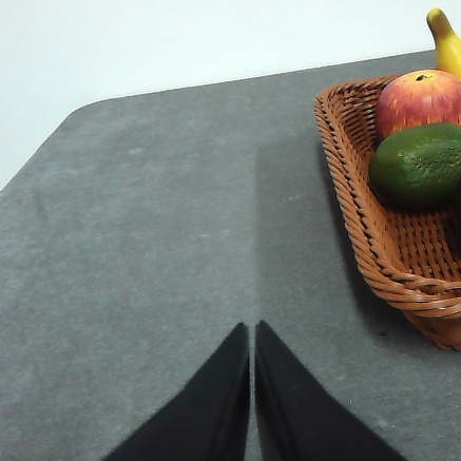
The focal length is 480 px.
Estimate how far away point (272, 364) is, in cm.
9.7
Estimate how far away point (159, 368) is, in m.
0.269
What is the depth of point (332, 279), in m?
0.310
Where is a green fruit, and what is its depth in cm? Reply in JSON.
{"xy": [417, 167], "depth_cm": 31.1}
